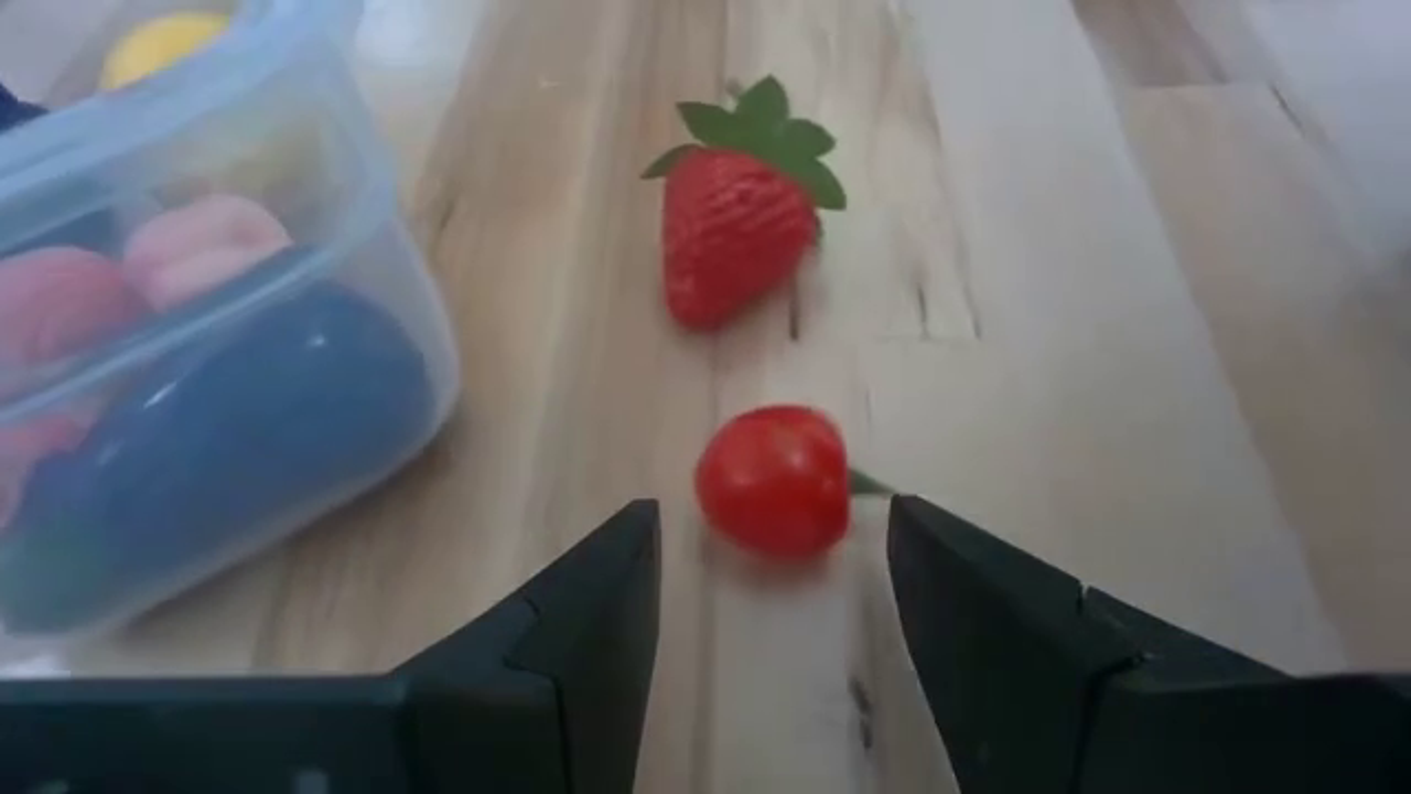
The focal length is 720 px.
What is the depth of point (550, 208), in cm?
17.4
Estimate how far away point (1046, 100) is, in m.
0.181
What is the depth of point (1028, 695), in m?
0.068
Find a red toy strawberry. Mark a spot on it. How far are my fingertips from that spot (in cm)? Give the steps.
Where the fingertips would meet: pixel (778, 526), depth ~ 10.9 cm
Red toy strawberry: pixel (752, 186), depth ~ 13.3 cm
Ahead = object depth - fingertip depth = 13.3 - 10.9 = 2.4 cm
Right of the fingertips ~ -0.2 cm
Down from the fingertips ~ -5.9 cm
Total distance = sqrt(ahead**2 + right**2 + down**2) = sqrt(2.4**2 + (-0.2)**2 + (-5.9)**2) = 6.4 cm
